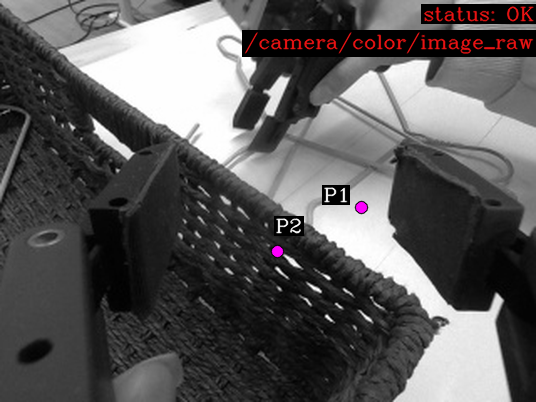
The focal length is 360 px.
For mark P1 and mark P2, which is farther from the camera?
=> mark P1
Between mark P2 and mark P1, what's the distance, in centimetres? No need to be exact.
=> 17 centimeters
